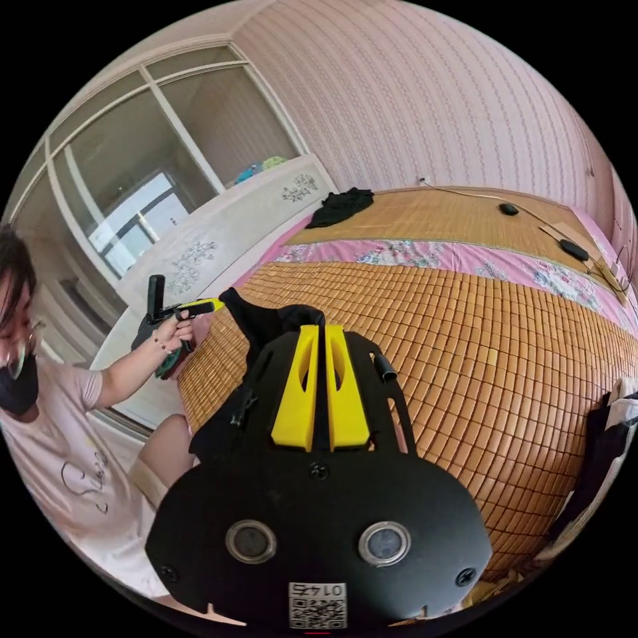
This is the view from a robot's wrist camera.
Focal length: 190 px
How much more distant than the spot at (x=436, y=393) is the spot at (x=331, y=205), in inches? Around 35.9in
depth check: the spot at (x=248, y=187) vs the spot at (x=480, y=299), which is farther The spot at (x=248, y=187)
How far back from the lens is the spot at (x=271, y=248), in inches? Around 47.7in
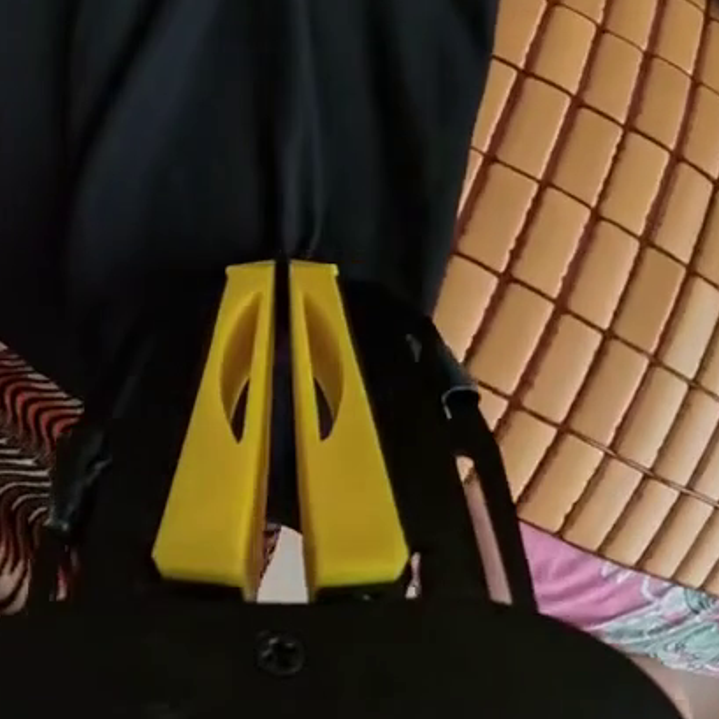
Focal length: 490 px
How much more distant than the spot at (x=452, y=34) is the spot at (x=43, y=355), in inches? Around 1.9in
How far back from the lens is the spot at (x=43, y=65), in inches? Around 6.3in
